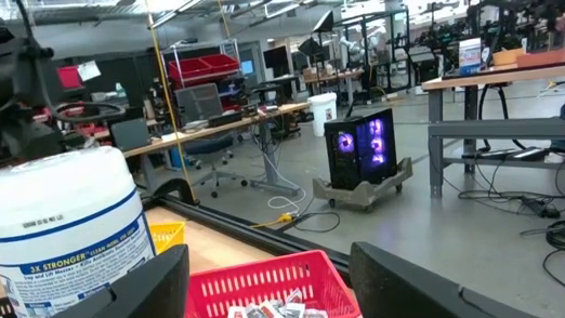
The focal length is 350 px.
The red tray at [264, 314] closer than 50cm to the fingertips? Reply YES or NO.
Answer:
YES
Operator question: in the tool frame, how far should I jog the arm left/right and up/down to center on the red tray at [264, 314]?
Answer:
right 1.9cm; down 16.7cm
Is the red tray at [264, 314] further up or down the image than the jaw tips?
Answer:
down
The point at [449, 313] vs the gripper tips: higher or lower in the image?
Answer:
lower
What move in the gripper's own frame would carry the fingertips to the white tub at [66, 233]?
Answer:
left 9.5cm; down 2.3cm; forward 6.2cm
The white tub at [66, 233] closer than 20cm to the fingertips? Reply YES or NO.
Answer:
YES
